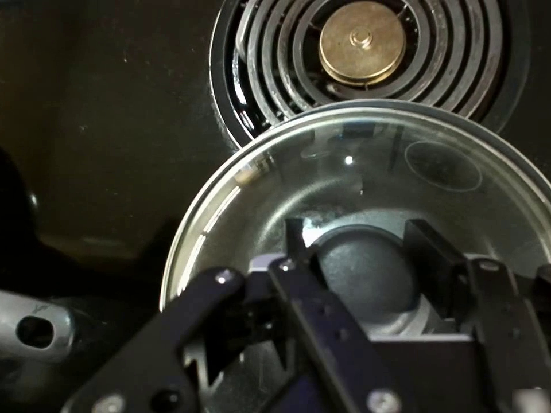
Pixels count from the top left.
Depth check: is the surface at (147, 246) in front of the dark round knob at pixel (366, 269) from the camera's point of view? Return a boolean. false
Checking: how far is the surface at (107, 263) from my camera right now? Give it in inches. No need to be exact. 13in
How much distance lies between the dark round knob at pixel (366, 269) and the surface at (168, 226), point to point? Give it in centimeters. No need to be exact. 21cm
